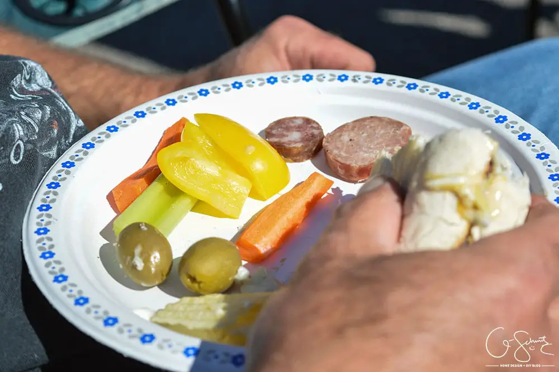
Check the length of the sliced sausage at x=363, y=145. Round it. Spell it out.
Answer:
four centimetres
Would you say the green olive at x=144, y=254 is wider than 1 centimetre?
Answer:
yes
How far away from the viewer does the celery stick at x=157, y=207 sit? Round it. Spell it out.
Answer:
forty-three centimetres
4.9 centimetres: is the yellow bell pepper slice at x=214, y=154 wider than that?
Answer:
no
